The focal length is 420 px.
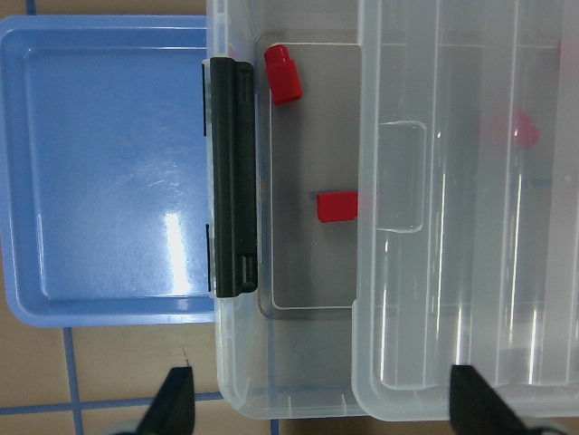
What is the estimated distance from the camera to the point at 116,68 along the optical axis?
0.47 meters

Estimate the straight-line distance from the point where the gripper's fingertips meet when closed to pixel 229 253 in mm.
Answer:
171

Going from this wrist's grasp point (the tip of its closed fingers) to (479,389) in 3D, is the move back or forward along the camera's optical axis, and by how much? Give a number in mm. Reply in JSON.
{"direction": "back", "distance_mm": 35}

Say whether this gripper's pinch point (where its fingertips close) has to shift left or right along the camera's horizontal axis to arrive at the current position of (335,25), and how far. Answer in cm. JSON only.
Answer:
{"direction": "right", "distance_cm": 3.5}

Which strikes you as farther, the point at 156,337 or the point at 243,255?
the point at 156,337

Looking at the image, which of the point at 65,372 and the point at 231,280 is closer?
the point at 231,280

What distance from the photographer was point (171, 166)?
18.92 inches

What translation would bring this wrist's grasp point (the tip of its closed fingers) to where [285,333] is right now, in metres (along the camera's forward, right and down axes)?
(0.345, -0.021, 0.081)

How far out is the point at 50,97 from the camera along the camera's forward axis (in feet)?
1.53

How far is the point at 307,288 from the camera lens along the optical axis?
0.50 metres

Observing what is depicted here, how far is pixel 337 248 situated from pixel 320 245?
2.1 centimetres

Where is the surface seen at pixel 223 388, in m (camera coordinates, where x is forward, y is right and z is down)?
(0.330, -0.055, 0.135)

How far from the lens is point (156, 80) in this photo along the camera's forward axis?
0.47 metres

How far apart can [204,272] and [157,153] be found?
0.15 m

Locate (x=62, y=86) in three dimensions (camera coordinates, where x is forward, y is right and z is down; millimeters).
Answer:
(465, -257, -145)

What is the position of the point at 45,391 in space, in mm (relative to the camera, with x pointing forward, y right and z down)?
(501, -298, 209)

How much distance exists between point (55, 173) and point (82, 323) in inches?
6.76

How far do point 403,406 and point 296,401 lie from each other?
84mm

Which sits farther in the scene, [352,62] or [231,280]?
[352,62]

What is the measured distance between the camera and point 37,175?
0.47 meters

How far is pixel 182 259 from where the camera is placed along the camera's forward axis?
492mm

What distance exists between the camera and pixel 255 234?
0.33 metres

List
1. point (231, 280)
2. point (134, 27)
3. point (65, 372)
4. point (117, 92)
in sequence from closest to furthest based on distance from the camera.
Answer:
point (231, 280) → point (134, 27) → point (117, 92) → point (65, 372)

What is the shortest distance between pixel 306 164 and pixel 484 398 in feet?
1.26

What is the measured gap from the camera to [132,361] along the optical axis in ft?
1.65

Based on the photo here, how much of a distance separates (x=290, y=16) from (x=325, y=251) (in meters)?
0.27

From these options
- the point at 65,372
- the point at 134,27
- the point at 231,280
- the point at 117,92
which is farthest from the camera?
the point at 65,372
